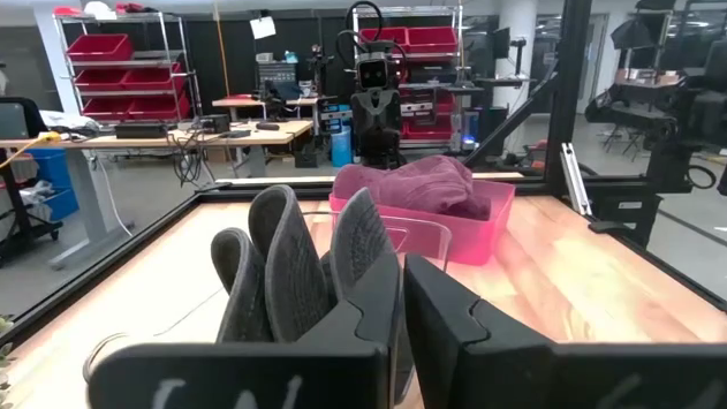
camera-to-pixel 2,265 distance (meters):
2.42
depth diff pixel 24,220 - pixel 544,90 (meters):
1.90
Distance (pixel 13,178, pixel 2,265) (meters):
0.58
